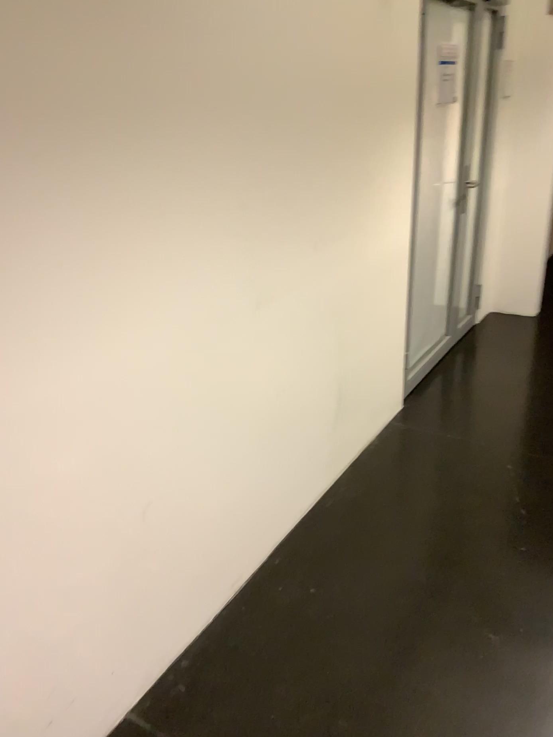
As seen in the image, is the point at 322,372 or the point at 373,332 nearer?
the point at 322,372

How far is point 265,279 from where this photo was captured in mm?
2051

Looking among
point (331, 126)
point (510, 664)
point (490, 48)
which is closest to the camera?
point (510, 664)

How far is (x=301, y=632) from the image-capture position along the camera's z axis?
2023mm

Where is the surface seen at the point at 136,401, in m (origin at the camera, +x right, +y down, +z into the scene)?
(-0.35, 0.08, 1.60)

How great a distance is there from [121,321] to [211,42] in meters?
0.75

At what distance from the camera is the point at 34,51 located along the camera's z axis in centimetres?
117

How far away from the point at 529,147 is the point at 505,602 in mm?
3284

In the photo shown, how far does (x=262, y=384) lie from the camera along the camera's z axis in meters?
2.15

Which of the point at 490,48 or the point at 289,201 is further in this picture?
the point at 490,48

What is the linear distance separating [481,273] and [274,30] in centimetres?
322

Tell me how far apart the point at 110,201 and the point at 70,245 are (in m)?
0.15

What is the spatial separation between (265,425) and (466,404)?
1621mm

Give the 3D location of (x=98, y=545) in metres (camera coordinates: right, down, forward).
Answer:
(-0.43, 0.43, 1.56)

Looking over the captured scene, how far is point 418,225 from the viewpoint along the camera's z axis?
136 inches

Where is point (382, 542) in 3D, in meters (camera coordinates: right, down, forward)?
(0.40, 0.66, 2.42)

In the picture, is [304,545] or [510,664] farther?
[304,545]

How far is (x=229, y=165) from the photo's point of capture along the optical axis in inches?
69.8

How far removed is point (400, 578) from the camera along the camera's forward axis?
2.23 m

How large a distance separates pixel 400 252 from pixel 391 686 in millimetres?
1978

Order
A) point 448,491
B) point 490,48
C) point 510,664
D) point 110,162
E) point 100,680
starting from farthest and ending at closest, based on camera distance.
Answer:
point 490,48 → point 448,491 → point 510,664 → point 100,680 → point 110,162

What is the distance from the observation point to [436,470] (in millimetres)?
2864

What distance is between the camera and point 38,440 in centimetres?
134
